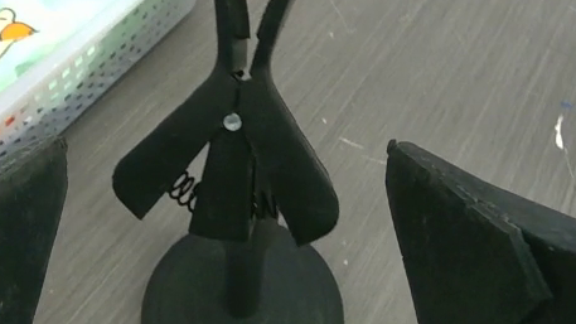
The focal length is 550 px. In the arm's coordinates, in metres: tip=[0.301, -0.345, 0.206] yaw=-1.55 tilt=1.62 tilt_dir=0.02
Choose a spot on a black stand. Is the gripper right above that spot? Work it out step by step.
Black stand: at (241, 299)
Going straight down, the gripper lands at: (226, 152)
Gap right in the picture ≈ 0.003 m
Gap up in the picture ≈ 0.021 m, ignoring height (the point only appears below the landing spot because of the viewpoint)
Picture right, in the arm's axes = (cos(yaw), sin(yaw)) = (cos(-1.55), sin(-1.55)) = (0.021, -1.000)
Picture up, in the arm's axes = (-sin(yaw), cos(yaw)) = (1.000, 0.021)
Move = gap right × picture right + gap up × picture up = 0.003 × (0.021, -1.000) + 0.021 × (1.000, 0.021) = (0.021, -0.003) m
Goal = tip + move = (0.301, -0.345) + (0.021, -0.003) = (0.322, -0.348) m
Length of the move = √(0.021² + (-0.003)²) = 0.021 m
Lined up (within 0.02 m)? 0.021 ≥ 0.02, so no
